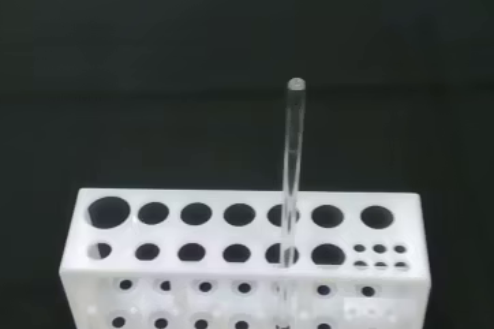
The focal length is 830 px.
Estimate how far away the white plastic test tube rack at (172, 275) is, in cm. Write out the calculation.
Physical size ≈ 22.7 cm
Edge pixels: (62, 283), (426, 297)
Apparent size = √((426 − 62)² + (297 − 283)²) = 364 px
Depth = focal length × physical size / apparent size = 830 × 22.7 / 364 = 51.8 cm
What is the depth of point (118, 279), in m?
0.528
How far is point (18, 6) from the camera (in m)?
0.873
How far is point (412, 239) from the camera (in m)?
0.520
